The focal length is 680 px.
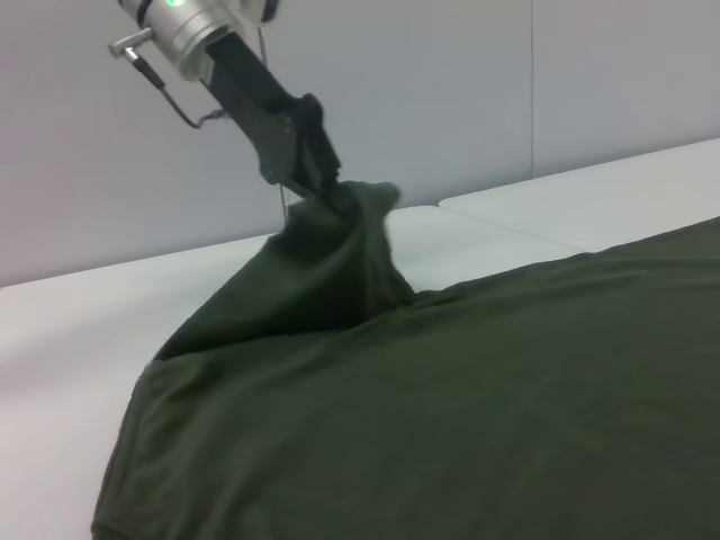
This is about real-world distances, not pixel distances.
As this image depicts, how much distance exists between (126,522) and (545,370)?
0.256 metres

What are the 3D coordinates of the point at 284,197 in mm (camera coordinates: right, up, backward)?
(-104, 93, -854)

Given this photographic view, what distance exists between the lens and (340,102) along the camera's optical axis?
0.853 m

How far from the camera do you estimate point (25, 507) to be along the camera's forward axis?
0.363m

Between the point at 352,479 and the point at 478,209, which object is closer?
the point at 352,479

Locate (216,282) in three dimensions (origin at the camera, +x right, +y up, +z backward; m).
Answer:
(-0.151, -0.012, -0.687)

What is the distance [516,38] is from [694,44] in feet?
1.100

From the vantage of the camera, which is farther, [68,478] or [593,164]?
[593,164]

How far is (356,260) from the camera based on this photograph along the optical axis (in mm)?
526

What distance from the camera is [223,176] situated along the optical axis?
816 mm

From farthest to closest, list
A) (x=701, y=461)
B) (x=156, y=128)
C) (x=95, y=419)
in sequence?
(x=156, y=128) → (x=95, y=419) → (x=701, y=461)

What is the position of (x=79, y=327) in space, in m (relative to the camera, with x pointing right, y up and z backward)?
(-0.254, -0.050, -0.606)

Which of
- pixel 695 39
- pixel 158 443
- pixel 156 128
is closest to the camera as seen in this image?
pixel 158 443

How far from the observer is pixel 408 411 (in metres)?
0.395

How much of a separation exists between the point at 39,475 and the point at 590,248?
518 mm

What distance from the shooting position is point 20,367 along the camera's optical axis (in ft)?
1.765

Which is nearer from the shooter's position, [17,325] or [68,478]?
[68,478]

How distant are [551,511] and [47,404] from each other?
13.70 inches

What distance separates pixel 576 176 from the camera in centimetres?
99.4

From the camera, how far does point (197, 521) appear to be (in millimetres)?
316

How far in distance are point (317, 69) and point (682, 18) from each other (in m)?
0.600

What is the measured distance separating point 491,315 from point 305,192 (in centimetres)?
17.6

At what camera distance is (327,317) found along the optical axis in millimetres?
524
